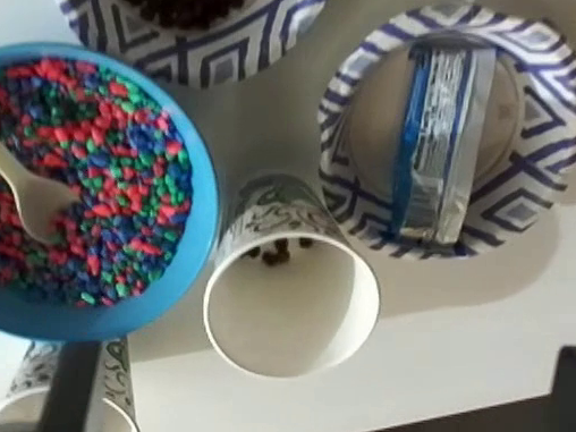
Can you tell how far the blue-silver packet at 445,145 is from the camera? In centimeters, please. 48.1
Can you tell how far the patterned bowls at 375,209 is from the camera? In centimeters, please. 50.8
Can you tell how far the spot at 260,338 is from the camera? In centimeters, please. 45.7
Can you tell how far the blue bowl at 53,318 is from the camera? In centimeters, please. 47.5
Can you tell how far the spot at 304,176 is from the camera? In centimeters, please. 51.1
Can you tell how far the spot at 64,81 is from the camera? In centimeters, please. 43.3
